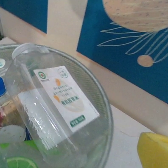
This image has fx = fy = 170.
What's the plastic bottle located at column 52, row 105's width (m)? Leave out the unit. 0.09
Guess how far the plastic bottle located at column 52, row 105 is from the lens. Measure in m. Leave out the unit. 0.19
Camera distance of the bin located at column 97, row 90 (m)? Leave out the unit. 0.27
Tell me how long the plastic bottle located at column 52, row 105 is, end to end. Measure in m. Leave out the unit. 0.17
